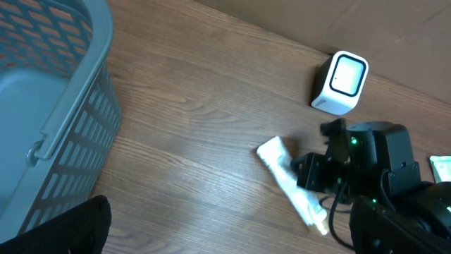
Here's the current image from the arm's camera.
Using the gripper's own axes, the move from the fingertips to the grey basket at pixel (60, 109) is 6 inches to the left, 0 inches up and 4 inches forward.
